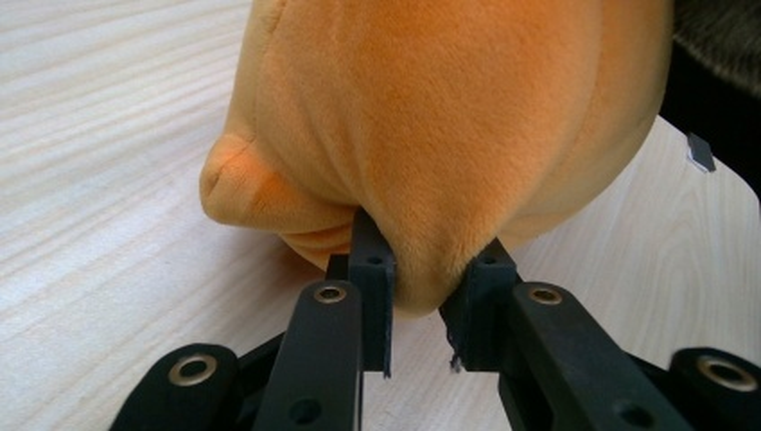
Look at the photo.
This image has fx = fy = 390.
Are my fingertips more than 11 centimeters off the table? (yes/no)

No.

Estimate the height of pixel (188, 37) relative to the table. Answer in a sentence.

Its height is 0.0 centimeters.

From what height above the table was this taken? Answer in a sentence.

It's 13.5 centimeters up.

